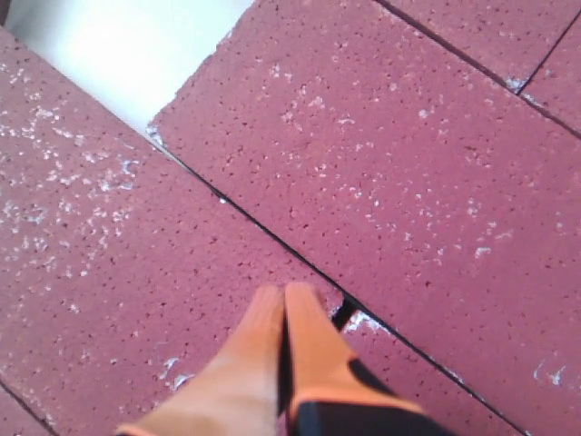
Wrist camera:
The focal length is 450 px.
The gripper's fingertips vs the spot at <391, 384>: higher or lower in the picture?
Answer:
In the picture, the gripper's fingertips appear higher than the spot at <391, 384>.
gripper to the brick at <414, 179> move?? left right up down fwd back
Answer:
It's 5.8 centimetres to the right, 0.9 centimetres up and 9.1 centimetres forward.
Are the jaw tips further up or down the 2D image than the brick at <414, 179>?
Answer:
In the 2D image, the jaw tips appear further down.
